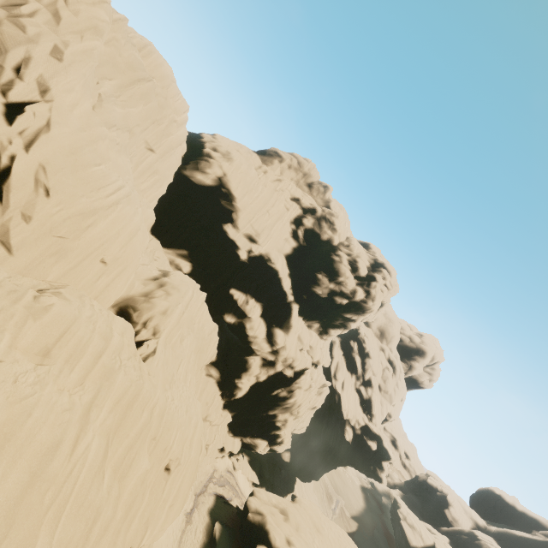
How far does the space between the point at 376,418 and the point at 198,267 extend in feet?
150

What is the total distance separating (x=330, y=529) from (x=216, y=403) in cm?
1864

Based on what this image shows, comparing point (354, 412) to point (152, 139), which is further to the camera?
point (354, 412)

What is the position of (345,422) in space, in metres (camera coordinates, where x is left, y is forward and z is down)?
(-13.28, 50.88, 27.58)

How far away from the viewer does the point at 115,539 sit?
424 inches

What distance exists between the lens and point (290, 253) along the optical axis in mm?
42000

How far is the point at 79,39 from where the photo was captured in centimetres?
1416

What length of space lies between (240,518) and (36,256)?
108 feet

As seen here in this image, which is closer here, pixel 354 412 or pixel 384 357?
pixel 354 412

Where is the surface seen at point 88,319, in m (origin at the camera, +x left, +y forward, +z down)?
(8.17, 12.07, 2.02)

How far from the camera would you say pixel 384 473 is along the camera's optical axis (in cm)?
5034

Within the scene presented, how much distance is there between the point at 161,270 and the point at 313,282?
21.2 meters

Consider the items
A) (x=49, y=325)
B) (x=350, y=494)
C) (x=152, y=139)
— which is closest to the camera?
(x=49, y=325)

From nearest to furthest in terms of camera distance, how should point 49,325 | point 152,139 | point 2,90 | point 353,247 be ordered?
point 49,325
point 2,90
point 152,139
point 353,247

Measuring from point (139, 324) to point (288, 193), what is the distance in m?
31.6

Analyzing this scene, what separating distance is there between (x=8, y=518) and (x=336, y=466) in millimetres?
55760

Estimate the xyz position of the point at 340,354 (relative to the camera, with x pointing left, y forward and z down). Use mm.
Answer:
(-14130, 58344, 17230)

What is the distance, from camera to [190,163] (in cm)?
3359

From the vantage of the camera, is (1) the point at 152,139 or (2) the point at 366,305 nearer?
(1) the point at 152,139

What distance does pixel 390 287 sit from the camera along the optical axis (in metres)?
44.8

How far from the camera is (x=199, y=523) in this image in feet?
85.8

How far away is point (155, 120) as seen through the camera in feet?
84.5

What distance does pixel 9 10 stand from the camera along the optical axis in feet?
41.5
